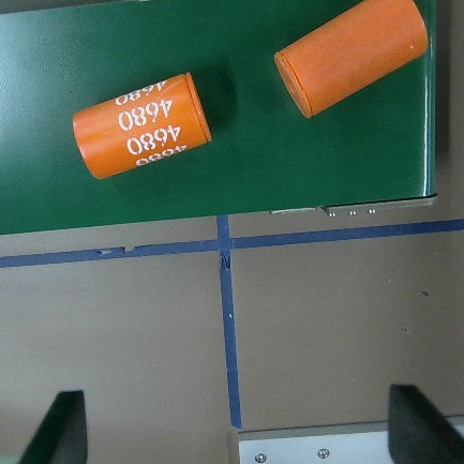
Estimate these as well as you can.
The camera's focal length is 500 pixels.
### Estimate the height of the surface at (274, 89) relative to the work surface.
6.7cm

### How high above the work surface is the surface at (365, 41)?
9.4cm

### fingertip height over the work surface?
27.8cm

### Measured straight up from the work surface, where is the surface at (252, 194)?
7.1cm

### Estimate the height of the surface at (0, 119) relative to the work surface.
6.7cm

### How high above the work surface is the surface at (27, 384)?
0.0cm

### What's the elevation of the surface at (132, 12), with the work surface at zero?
6.8cm

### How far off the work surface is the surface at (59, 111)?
6.8cm

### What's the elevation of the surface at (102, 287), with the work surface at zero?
0.0cm

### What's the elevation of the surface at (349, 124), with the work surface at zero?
6.8cm

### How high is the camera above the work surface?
41.8cm

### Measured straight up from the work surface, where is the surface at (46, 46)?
6.7cm

